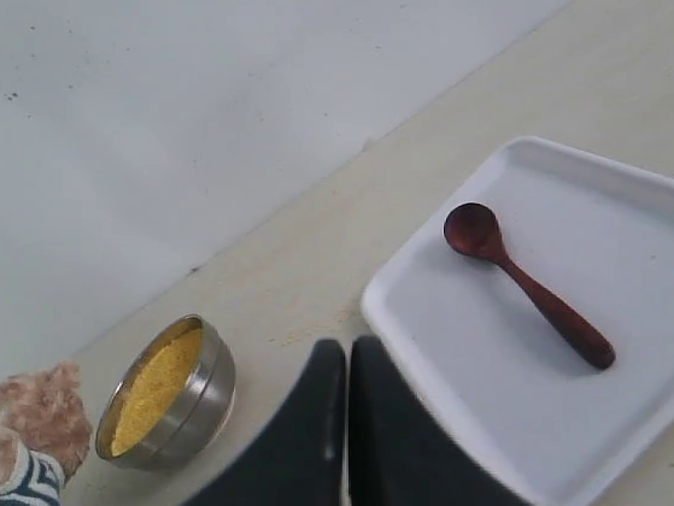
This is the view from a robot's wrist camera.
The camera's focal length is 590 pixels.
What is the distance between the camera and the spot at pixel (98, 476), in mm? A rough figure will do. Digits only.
648

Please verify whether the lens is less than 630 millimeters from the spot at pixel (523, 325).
Yes.

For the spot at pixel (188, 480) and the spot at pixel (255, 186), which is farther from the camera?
spot at pixel (255, 186)

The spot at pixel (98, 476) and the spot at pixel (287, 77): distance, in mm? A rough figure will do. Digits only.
472

